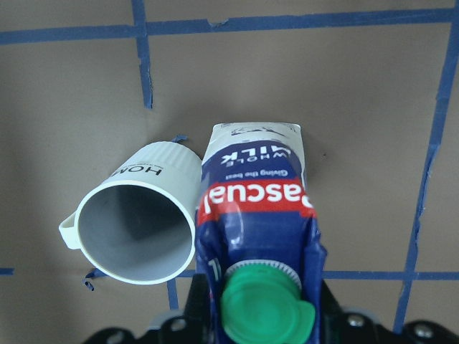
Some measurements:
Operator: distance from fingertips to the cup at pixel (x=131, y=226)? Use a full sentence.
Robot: The gap between the jaw tips and the cup at pixel (x=131, y=226) is about 15.2 cm.
